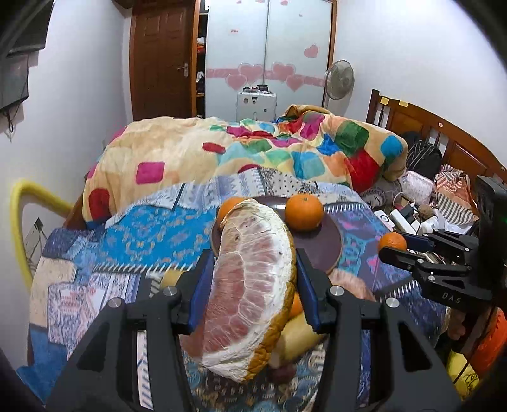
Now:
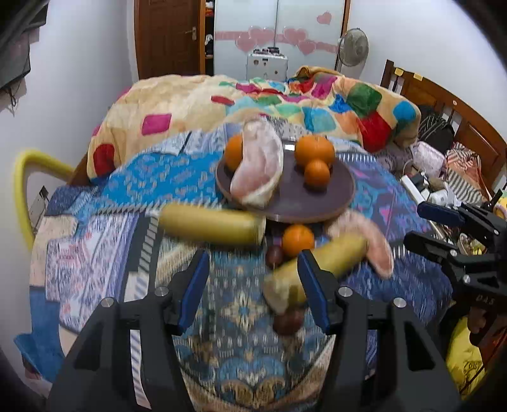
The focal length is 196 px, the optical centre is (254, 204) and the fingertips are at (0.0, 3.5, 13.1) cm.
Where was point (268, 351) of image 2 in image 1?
[266, 397]
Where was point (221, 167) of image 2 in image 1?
[215, 231]
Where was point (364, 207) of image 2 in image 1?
[352, 260]
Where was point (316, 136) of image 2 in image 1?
[305, 194]
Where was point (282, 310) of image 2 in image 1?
[277, 365]
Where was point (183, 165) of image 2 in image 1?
[178, 225]
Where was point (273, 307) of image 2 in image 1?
[269, 363]
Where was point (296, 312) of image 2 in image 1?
[289, 366]
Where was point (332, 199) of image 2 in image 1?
[320, 260]
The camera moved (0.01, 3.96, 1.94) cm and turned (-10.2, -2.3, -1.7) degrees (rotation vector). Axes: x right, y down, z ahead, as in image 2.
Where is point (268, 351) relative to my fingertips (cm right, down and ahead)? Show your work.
In image 1: (266, 397)
Lens distortion: too large to triangulate
Depth by eye ~ 12.6 cm
Right of the camera ~ 1.2 cm
Down from the camera ~ 12.0 cm
Offset = (right, down, depth) - fingertips = (1.2, 12.0, 12.6) - (0.0, 3.5, 13.1) = (1.2, 8.5, -0.5) cm
Is that point where the fingertips would close? no
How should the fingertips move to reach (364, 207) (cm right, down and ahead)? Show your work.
In image 1: (352, 260)
Lens distortion: too large to triangulate
Depth by eye ~ 25.0 cm
Right of the camera ~ 15.9 cm
Down from the camera ~ 0.4 cm
Offset = (right, down, depth) - fingertips = (15.9, 0.4, 25.0) - (0.0, 3.5, 13.1) = (15.9, -3.1, 11.9) cm
Is that point where the fingertips would close? no
